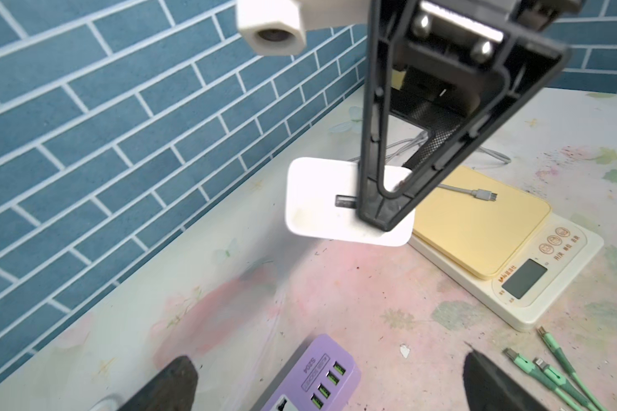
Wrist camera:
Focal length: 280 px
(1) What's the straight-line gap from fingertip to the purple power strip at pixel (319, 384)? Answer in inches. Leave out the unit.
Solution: 7.5
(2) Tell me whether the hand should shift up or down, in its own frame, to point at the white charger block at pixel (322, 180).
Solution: up
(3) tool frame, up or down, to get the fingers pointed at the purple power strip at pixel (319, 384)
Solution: down
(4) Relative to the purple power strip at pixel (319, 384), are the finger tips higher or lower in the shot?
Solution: higher
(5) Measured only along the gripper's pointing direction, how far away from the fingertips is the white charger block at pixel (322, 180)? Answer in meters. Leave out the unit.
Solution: 0.044
